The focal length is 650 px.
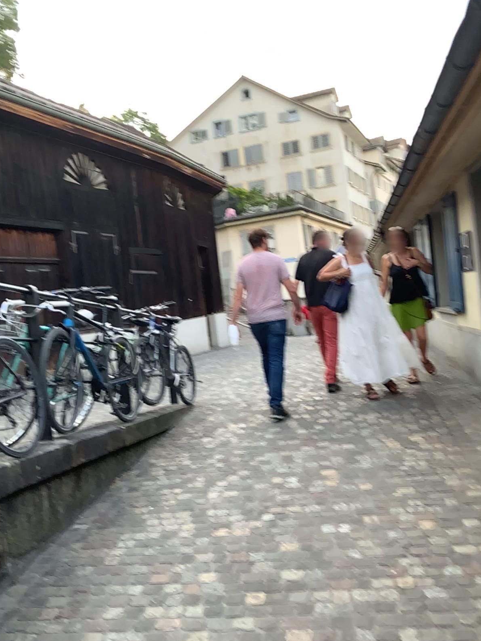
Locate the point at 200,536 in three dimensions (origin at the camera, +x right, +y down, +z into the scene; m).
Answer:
(-0.22, 1.20, 3.63)

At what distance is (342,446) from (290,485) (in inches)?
33.9

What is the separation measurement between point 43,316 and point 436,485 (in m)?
2.70

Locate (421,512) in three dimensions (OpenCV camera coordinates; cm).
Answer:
(99, 106, 359)

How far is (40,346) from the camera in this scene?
4.14m

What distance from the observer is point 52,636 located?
280 centimetres

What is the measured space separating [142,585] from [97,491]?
1464mm

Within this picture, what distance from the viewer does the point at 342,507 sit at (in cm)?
381

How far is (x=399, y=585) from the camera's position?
286 centimetres

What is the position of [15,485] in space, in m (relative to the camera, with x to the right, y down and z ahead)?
(-1.19, 0.87, 3.46)

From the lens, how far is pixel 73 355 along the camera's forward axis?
4697mm

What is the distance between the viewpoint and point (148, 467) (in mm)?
4983

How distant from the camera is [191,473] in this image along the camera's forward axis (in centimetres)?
474

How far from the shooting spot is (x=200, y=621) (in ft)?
9.12

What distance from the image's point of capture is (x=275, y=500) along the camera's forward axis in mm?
4037
